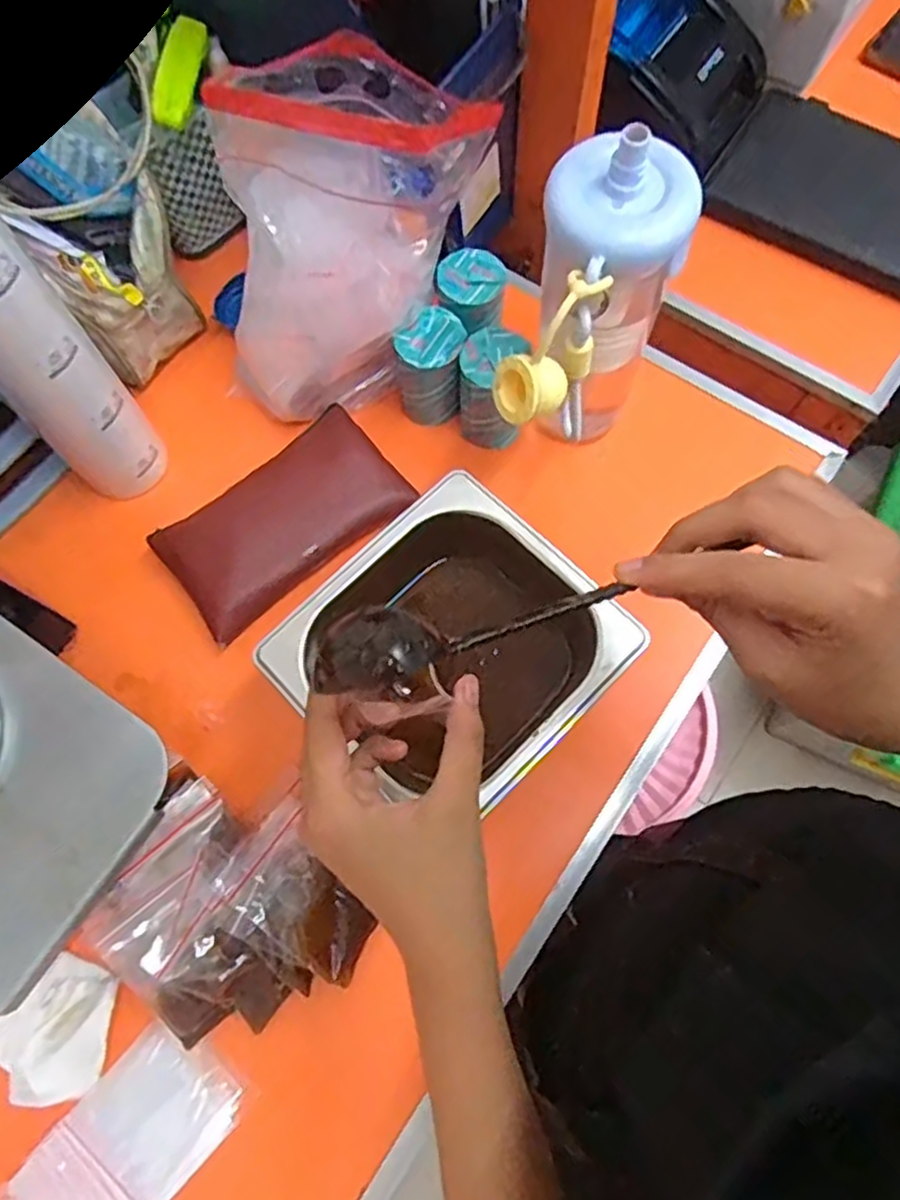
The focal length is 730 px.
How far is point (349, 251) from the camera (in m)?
0.43
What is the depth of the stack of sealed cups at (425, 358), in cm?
54.0
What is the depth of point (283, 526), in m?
0.53
